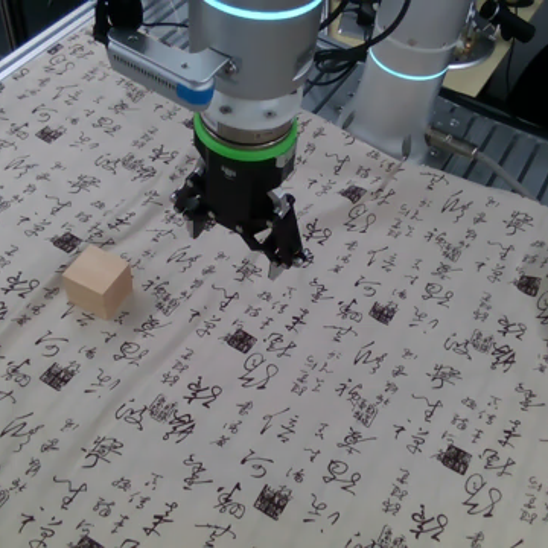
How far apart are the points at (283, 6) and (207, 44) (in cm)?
6.6
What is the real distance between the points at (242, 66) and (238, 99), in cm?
3.2
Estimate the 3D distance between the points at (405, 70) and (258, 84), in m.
0.56
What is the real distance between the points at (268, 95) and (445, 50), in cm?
56.4
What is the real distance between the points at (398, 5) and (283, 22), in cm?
53.7
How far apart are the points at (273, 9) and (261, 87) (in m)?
0.07
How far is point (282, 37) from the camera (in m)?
0.48
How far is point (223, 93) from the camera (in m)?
0.52
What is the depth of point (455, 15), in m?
0.95
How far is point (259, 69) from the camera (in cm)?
49.8
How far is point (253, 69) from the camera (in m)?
0.50
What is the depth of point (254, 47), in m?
0.48
